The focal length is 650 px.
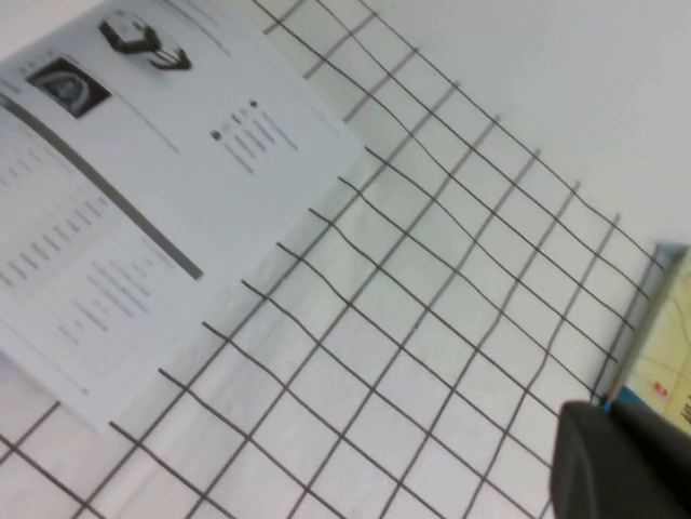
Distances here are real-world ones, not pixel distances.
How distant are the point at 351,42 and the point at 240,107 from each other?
13.4 cm

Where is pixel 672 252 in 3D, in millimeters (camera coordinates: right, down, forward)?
(295, -19, 594)

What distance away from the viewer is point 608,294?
55.5 cm

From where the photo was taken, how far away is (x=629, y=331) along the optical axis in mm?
546

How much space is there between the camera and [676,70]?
468mm

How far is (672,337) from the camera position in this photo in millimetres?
527

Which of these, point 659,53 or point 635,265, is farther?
point 635,265

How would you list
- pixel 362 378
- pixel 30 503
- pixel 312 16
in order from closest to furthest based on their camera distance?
pixel 30 503 < pixel 362 378 < pixel 312 16

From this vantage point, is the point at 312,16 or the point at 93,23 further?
the point at 312,16

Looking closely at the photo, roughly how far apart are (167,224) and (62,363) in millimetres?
109

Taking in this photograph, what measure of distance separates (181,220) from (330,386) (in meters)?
0.15

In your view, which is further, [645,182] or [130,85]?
[645,182]

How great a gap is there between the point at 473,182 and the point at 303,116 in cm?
15.3

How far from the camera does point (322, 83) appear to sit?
0.53m

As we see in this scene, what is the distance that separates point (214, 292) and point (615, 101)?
0.34 meters

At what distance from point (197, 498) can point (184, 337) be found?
9.5 centimetres

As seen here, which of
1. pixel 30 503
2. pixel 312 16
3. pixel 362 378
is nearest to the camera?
pixel 30 503

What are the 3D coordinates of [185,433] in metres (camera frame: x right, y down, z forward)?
(-0.092, 0.093, 0.384)

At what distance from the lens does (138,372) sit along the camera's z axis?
0.39 metres

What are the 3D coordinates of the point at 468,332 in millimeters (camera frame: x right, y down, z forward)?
(93, 44, 488)

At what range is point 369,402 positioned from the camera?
43.5 centimetres

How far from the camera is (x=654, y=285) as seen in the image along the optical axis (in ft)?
1.90

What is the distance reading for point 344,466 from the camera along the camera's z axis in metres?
0.41
